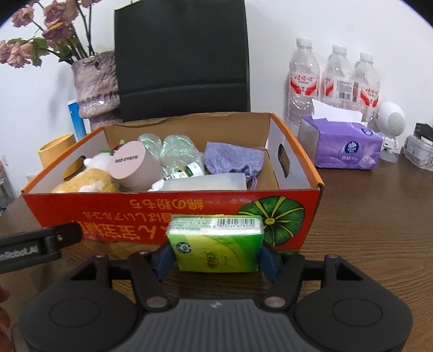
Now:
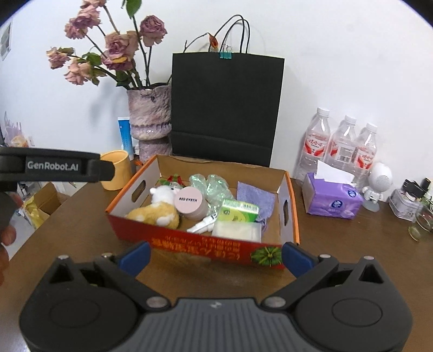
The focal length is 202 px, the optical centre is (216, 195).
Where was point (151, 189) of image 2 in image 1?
[86, 161]
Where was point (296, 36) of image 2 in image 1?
out of view
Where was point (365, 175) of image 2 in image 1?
[373, 116]
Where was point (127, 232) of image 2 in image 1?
[47, 219]
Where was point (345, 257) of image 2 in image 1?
[385, 217]
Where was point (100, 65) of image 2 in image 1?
[45, 47]
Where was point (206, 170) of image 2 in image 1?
[163, 131]
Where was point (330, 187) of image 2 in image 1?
[337, 127]
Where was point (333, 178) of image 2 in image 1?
[337, 117]
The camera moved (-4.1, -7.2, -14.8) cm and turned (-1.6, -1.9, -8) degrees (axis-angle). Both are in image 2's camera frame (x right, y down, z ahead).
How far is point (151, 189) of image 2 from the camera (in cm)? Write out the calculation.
Match in image 1: (86, 161)
Lens distortion: too large to triangulate
Depth by eye ≈ 40.1 cm
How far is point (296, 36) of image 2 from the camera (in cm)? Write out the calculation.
Match in image 1: out of view, so can't triangulate
Depth by eye ≈ 34.6 cm
